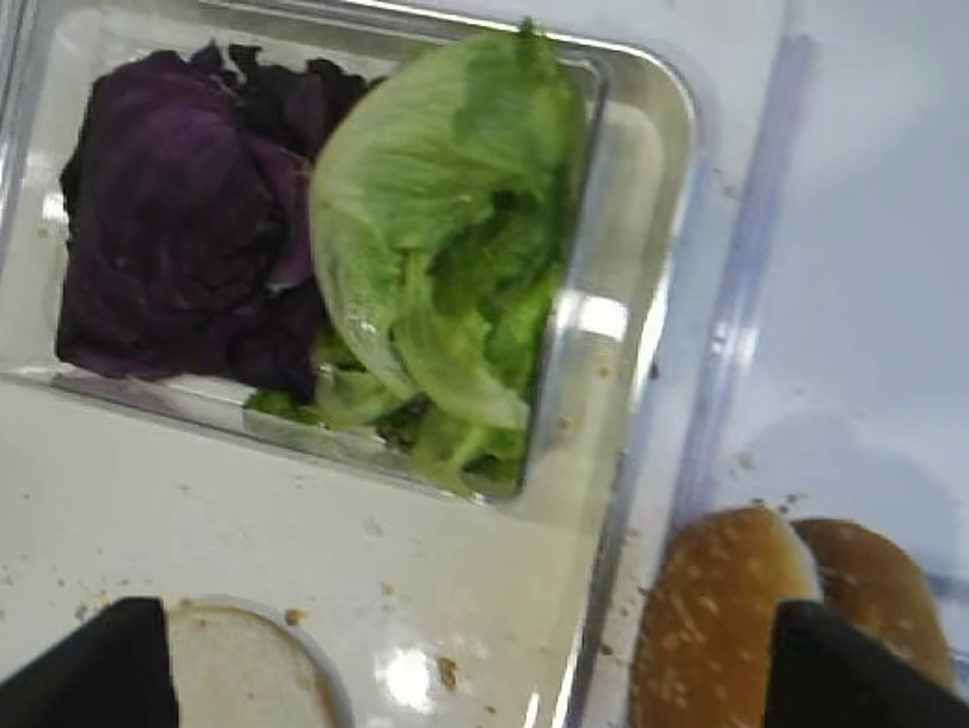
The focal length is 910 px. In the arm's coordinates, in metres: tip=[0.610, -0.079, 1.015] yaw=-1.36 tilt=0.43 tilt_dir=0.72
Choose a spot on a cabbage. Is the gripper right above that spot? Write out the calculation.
Cabbage: pixel (188, 172)
Where the gripper would land: (591, 511)
Error right in the image ≈ -0.122 m
Error up in the image ≈ 0.108 m
Image right, in the arm's axes = (cos(yaw), sin(yaw)) = (cos(-1.36), sin(-1.36)) = (0.209, -0.978)
Image up, in the arm's axes = (-sin(yaw), cos(yaw)) = (0.978, 0.209)
Move = error right * image right + error up * image up = -0.122 * (0.209, -0.978) + 0.108 * (0.978, 0.209) = (0.080, 0.142) m
Target = tip + move = (0.610, -0.079) + (0.080, 0.142) = (0.690, 0.063) m
Distance to move = sqrt(0.080^2 + 0.142^2) = 0.163 m
Lined up (within 0.02 m)? 0.163 >= 0.02, so no
